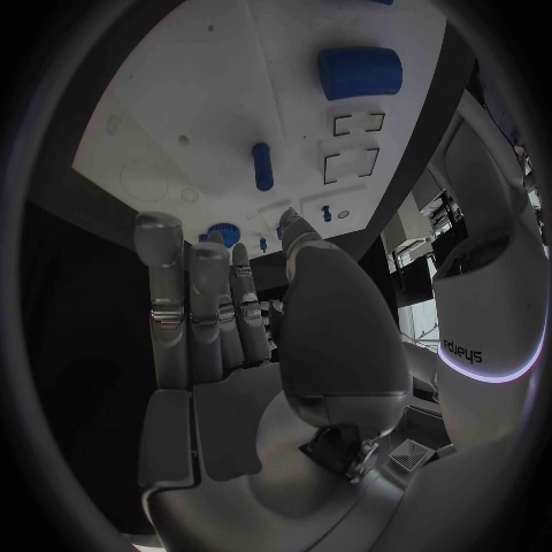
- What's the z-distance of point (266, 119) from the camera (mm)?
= 105
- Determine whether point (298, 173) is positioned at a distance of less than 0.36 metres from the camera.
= yep
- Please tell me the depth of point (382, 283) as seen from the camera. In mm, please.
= 1387
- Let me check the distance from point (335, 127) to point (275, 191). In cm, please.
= 10.7
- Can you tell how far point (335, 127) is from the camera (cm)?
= 11.4
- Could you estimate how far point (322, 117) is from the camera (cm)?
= 11.7
